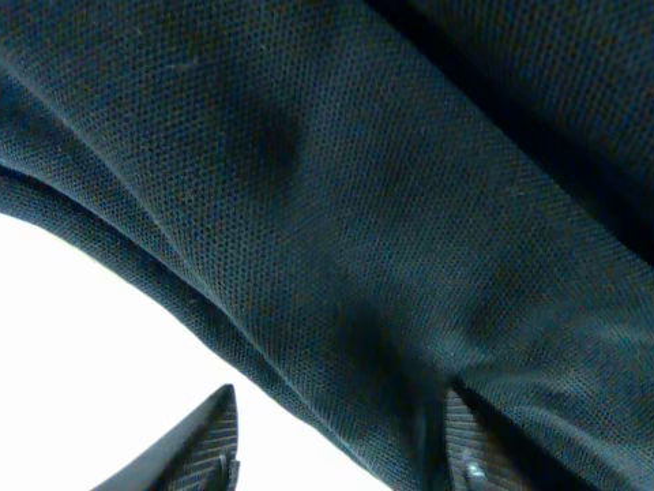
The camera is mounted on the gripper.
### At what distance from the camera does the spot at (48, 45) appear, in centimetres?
Looks like 7.2 centimetres.

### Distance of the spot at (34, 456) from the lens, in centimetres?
The depth is 16.6 centimetres.

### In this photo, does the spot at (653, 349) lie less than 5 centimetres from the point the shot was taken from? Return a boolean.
False

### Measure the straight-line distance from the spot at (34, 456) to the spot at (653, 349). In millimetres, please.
About 198 millimetres, straight-line.

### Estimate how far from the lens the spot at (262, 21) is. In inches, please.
Depth: 2.6 inches.

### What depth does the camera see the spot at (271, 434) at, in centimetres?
I'd say 13.3 centimetres.

